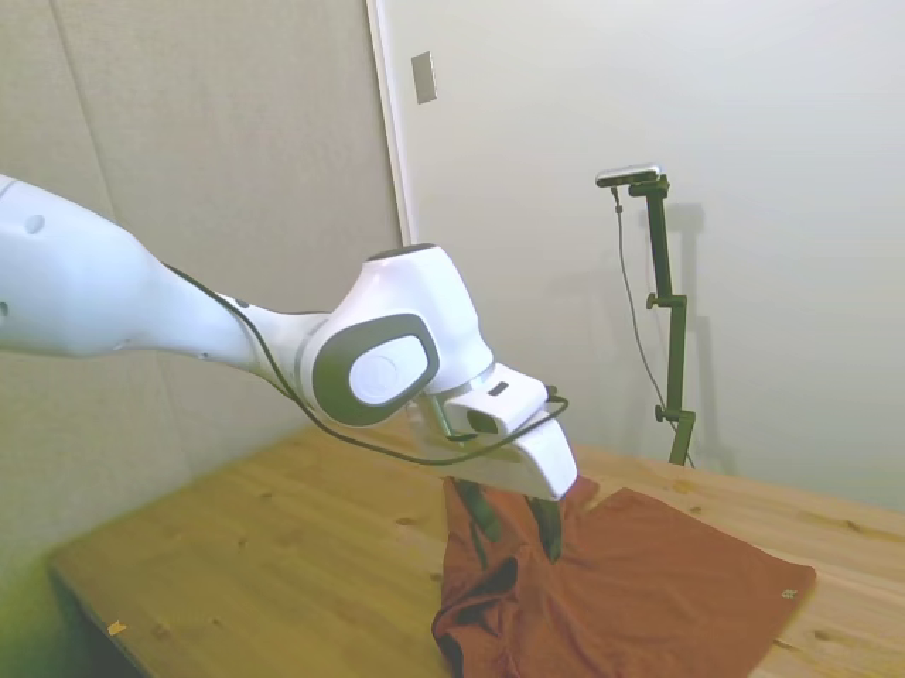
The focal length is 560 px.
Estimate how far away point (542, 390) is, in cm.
51.1
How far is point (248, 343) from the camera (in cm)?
52.1
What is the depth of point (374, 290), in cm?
48.0
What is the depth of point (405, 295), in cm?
48.2
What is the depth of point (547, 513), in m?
0.55
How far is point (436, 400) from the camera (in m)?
0.52
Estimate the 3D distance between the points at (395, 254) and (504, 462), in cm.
22.1
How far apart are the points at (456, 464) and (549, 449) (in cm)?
13.6
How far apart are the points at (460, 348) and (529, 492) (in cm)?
15.9
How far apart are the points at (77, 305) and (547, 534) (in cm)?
44.3
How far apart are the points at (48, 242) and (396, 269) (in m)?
0.24
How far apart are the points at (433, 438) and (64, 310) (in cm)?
36.7
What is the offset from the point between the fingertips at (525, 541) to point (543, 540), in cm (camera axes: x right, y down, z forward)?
1.2, -1.8, -4.7
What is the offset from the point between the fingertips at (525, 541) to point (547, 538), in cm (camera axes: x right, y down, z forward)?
1.6, -2.2, -5.4
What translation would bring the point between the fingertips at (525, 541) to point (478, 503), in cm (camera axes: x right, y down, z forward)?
-5.0, -3.9, 1.0
